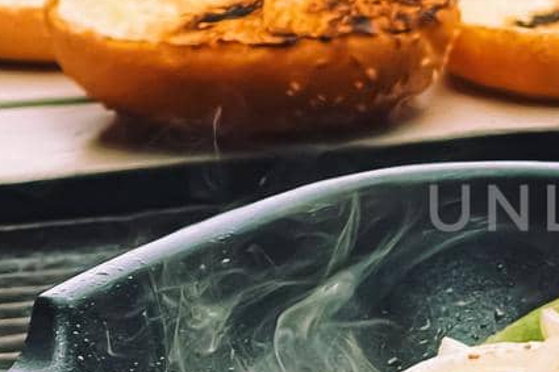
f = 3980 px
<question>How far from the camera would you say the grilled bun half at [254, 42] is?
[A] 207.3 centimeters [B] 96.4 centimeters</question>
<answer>[B] 96.4 centimeters</answer>
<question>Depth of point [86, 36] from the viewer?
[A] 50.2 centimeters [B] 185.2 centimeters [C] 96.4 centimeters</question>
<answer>[C] 96.4 centimeters</answer>
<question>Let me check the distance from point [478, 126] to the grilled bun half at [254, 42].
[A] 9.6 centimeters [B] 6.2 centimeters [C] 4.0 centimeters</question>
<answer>[B] 6.2 centimeters</answer>
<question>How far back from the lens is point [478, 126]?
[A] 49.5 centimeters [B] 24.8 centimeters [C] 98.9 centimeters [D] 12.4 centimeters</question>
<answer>[C] 98.9 centimeters</answer>
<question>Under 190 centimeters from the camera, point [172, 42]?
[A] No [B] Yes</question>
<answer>[B] Yes</answer>
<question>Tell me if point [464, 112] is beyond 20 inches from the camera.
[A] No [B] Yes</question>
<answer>[B] Yes</answer>
